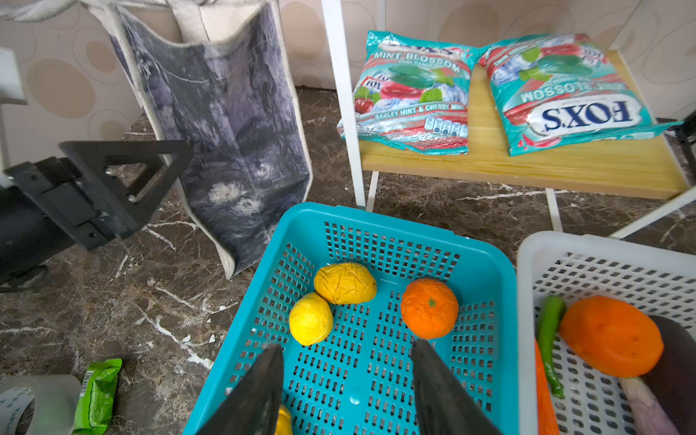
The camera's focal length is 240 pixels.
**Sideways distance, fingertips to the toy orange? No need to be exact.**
97 mm to the right

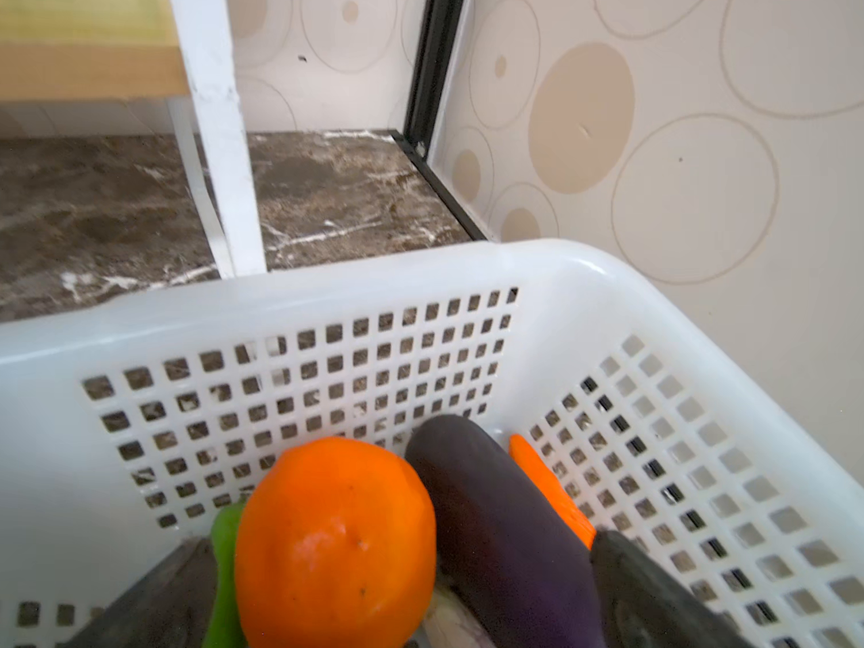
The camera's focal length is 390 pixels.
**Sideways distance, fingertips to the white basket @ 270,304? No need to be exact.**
44 mm to the left

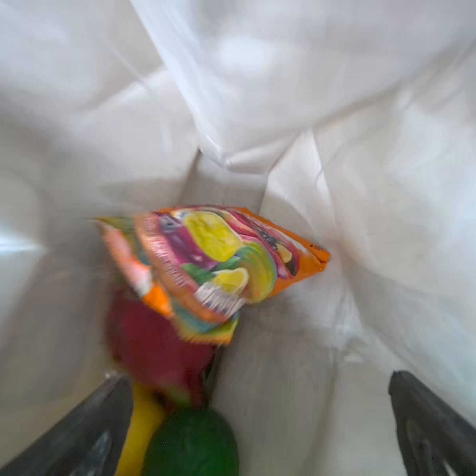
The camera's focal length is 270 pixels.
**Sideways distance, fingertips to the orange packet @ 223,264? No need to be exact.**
22 mm to the left

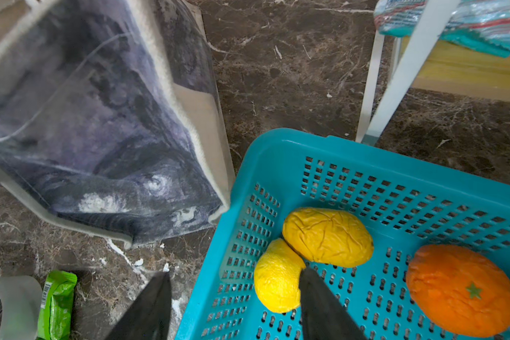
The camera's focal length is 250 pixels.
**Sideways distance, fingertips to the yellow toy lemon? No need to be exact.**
40 mm to the right

